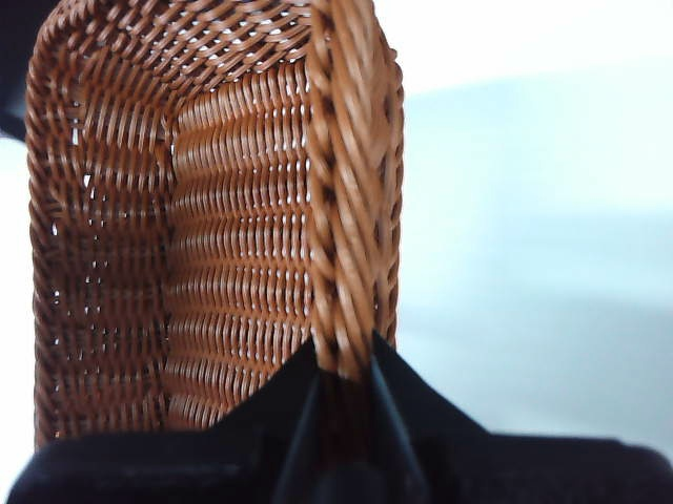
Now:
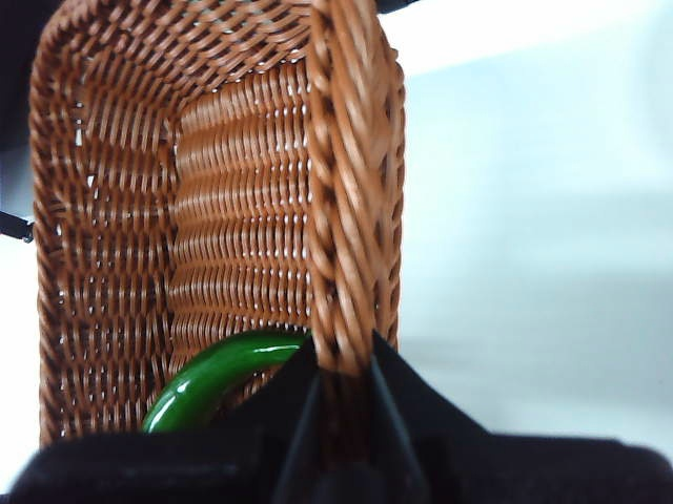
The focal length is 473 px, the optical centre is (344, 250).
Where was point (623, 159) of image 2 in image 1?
out of view
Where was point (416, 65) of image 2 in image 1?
[506, 31]
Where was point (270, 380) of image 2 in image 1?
on the gripper
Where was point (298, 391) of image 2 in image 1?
on the gripper
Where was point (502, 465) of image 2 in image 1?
on the gripper
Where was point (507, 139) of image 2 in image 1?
[602, 122]
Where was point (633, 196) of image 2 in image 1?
out of view
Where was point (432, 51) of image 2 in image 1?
[526, 18]
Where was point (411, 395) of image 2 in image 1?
on the gripper
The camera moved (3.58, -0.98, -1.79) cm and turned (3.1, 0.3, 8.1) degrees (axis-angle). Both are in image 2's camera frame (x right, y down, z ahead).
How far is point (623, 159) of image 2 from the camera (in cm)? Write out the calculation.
Match in image 1: out of view, so can't triangulate
Estimated depth ~ 26.9 cm
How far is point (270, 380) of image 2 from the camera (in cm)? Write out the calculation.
Match in image 1: it moves with the camera, so can't triangulate
Estimated depth ~ 9.9 cm
